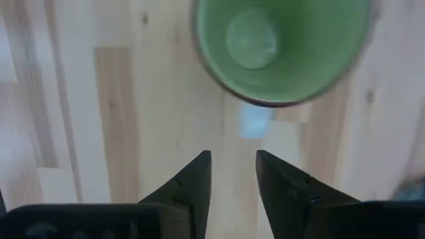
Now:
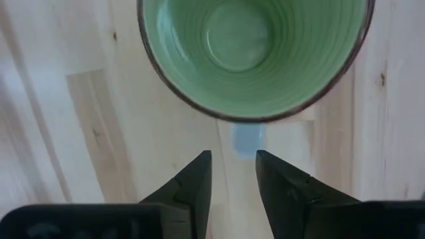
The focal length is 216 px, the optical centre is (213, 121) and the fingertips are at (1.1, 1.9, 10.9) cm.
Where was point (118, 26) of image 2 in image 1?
[150, 10]
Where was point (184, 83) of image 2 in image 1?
[215, 68]
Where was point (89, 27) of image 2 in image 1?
[123, 7]
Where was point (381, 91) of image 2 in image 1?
[368, 106]
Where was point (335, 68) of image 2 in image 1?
[334, 74]
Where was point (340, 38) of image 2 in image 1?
[341, 50]
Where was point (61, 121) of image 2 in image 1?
[81, 92]
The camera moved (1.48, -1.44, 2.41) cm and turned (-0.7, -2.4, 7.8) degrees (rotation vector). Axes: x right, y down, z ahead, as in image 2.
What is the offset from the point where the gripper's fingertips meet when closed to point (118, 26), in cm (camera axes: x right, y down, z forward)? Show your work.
Match in image 1: (150, 10)
Lens distortion: small
Corrected for the turn = (150, 10) rotated by (0.7, 2.4, -7.8) degrees = (145, 17)
Parallax in x = 145 − 118 = 27 px
Pixels from centre = 145 − 213 = -68 px
Depth = (focal length × move right − pixels from centre × move ahead) / parallax = (216 × 1.48 − (-68) × 2.41) / 27 = (319.68 − (-163.88)) / 27 = 483.56 / 27 = 17.9 cm
Right of the camera = (x − centre x) × depth / focal length = (118 − 213) × 17.9 / 216 = -7.9 cm
Down from the camera = (y − centre y) × depth / focal length = (26 − 121) × 17.9 / 216 = -7.9 cm
Offset = (right, down, depth) − fingertips = (-7.9, -7.9, 17.9) − (1.1, 1.9, 10.9) = (-9.0, -9.8, 7.0) cm
Between the fingers? no
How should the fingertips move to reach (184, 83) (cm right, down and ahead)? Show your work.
Match in image 1: (215, 68)
Lens distortion: small
Corrected for the turn = (215, 68) rotated by (0.7, 2.4, -7.8) degrees = (217, 65)
Parallax in x = 217 − 184 = 33 px
Pixels from centre = 217 − 213 = 4 px
Depth = (focal length × move right − pixels from centre × move ahead) / parallax = (216 × 1.48 − 4 × 2.41) / 33 = (319.68 − 9.64) / 33 = 310.04 / 33 = 9.4 cm
Right of the camera = (x − centre x) × depth / focal length = (184 − 213) × 9.4 / 216 = -1.3 cm
Down from the camera = (y − centre y) × depth / focal length = (83 − 121) × 9.4 / 216 = -1.7 cm
Offset = (right, down, depth) − fingertips = (-1.3, -1.7, 9.4) − (1.1, 1.9, 10.9) = (-2.4, -3.6, -1.5) cm
Between the fingers? no
